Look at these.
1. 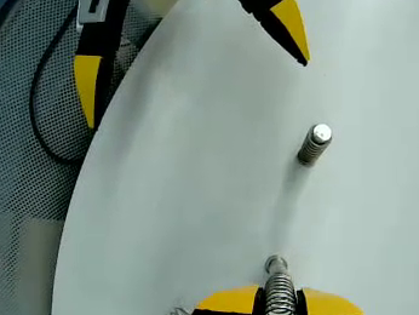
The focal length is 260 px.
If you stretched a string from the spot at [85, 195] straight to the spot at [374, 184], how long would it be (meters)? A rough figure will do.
0.27
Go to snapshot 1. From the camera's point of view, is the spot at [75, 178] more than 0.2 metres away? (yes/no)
Yes
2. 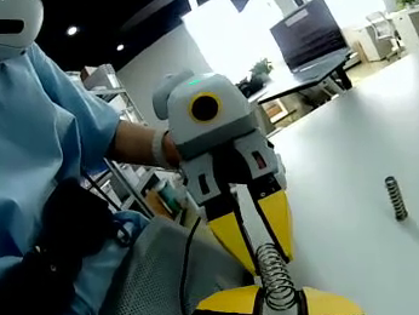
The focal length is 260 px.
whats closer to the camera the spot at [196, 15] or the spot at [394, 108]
spot at [394, 108]
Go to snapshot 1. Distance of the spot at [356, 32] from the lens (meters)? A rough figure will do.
0.22
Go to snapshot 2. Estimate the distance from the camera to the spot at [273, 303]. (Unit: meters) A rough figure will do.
0.10
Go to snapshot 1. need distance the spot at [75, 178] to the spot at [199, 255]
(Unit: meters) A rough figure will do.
0.18
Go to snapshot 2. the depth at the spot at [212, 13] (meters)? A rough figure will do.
3.88
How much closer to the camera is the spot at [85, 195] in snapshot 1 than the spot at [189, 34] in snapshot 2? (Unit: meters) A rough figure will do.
3.82
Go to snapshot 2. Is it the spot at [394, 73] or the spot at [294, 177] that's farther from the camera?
spot at [394, 73]
